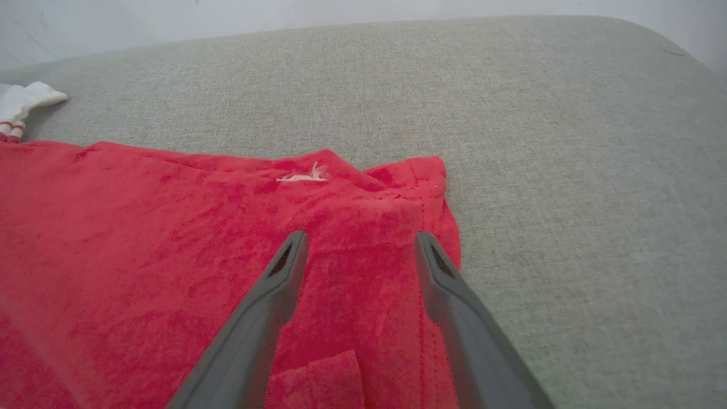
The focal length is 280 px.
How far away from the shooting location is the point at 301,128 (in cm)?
17.5

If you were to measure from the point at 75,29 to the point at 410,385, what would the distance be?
60.8cm

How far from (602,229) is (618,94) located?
0.423 feet

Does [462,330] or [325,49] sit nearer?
[462,330]

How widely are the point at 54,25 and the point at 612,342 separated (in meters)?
0.68

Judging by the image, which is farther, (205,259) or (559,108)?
(559,108)

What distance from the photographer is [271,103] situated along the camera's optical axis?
0.19 meters

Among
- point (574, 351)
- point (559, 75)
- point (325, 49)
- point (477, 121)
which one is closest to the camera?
point (574, 351)

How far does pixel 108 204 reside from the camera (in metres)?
0.14

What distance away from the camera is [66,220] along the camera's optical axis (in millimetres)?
139

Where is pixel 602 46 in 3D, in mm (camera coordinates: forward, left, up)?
(239, -215, 140)

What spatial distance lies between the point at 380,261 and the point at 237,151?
0.355 feet

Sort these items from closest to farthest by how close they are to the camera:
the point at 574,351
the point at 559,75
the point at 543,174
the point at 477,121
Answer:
the point at 574,351, the point at 543,174, the point at 477,121, the point at 559,75

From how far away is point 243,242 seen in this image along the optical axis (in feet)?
0.42

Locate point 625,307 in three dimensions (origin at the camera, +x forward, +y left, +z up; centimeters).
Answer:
(11.5, -11.3, -4.4)

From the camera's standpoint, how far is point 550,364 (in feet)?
0.34

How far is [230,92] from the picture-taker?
0.663 feet

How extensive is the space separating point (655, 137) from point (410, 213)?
0.18 meters

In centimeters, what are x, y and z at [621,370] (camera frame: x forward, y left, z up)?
(10.3, -10.1, -6.5)

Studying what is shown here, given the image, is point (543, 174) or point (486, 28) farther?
point (486, 28)

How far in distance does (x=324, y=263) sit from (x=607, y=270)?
0.13 m

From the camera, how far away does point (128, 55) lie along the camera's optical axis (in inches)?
10.25

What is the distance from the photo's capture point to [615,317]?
11.3 centimetres
